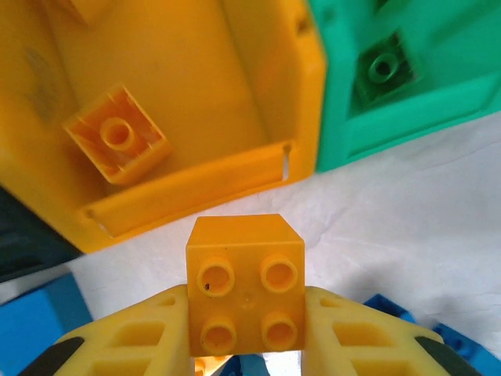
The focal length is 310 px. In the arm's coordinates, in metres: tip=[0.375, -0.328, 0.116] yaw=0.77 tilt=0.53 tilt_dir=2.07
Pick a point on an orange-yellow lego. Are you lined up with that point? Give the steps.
Orange-yellow lego: pixel (245, 254)
Spot straight below the gripper: (248, 305)
Error right in the picture ≈ -0.002 m
Error up in the picture ≈ 0.018 m
Picture right, in the arm's axes = (cos(yaw), sin(yaw)) = (cos(0.77), sin(0.77)) = (0.718, 0.696)
Picture up, in the arm's axes = (-sin(yaw), cos(yaw)) = (-0.696, 0.718)
Move = error right · picture right + error up · picture up = -0.002 · (0.718, 0.696) + 0.018 · (-0.696, 0.718) = (-0.014, 0.012) m
Target = tip + move = (0.375, -0.328) + (-0.014, 0.012) = (0.361, -0.316) m
Length of the move = √((-0.014)² + 0.012²) = 0.018 m
Lined up (within 0.02 m)? 0.018 < 0.02, so yes
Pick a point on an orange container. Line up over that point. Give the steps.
Orange container: pixel (187, 196)
Spot straight below the gripper: (248, 305)
Error right in the picture ≈ -0.020 m
Error up in the picture ≈ 0.035 m
Picture right, in the arm's axes = (cos(yaw), sin(yaw)) = (cos(0.77), sin(0.77)) = (0.718, 0.696)
Picture up, in the arm's axes = (-sin(yaw), cos(yaw)) = (-0.696, 0.718)
Move = error right · picture right + error up · picture up = -0.020 · (0.718, 0.696) + 0.035 · (-0.696, 0.718) = (-0.039, 0.011) m
Target = tip + move = (0.375, -0.328) + (-0.039, 0.011) = (0.336, -0.317) m
Length of the move = √((-0.039)² + 0.011²) = 0.041 m
Lined up to begin with (within 0.02 m)? 0.041 ≥ 0.02, so no
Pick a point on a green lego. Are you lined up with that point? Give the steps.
Green lego: pixel (383, 69)
Spot straight below the gripper: (248, 305)
Error right in the picture ≈ 0.091 m
Error up in the picture ≈ 0.108 m
Picture right, in the arm's axes = (cos(yaw), sin(yaw)) = (cos(0.77), sin(0.77)) = (0.718, 0.696)
Picture up, in the arm's axes = (-sin(yaw), cos(yaw)) = (-0.696, 0.718)
Move = error right · picture right + error up · picture up = 0.091 · (0.718, 0.696) + 0.108 · (-0.696, 0.718) = (-0.010, 0.141) m
Target = tip + move = (0.375, -0.328) + (-0.010, 0.141) = (0.365, -0.187) m
Length of the move = √((-0.010)² + 0.141²) = 0.141 m
Lined up (within 0.02 m)? 0.141 ≥ 0.02, so no
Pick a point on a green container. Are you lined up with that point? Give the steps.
Green container: pixel (406, 118)
Spot straight below the gripper: (248, 305)
Error right in the picture ≈ 0.090 m
Error up in the picture ≈ 0.074 m
Picture right, in the arm's axes = (cos(yaw), sin(yaw)) = (cos(0.77), sin(0.77)) = (0.718, 0.696)
Picture up, in the arm's axes = (-sin(yaw), cos(yaw)) = (-0.696, 0.718)
Move = error right · picture right + error up · picture up = 0.090 · (0.718, 0.696) + 0.074 · (-0.696, 0.718) = (0.013, 0.116) m
Target = tip + move = (0.375, -0.328) + (0.013, 0.116) = (0.388, -0.212) m
Length of the move = √(0.013² + 0.116²) = 0.117 m
Lined up (within 0.02 m)? 0.117 ≥ 0.02, so no
